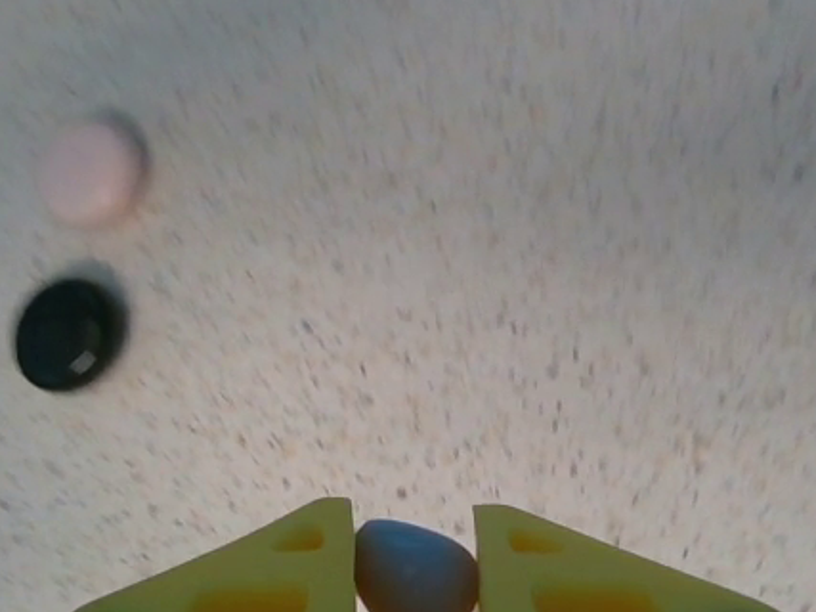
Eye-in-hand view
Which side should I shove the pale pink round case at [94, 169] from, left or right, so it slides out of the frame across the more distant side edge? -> Left.
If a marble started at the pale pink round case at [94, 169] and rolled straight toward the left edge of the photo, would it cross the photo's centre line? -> No.
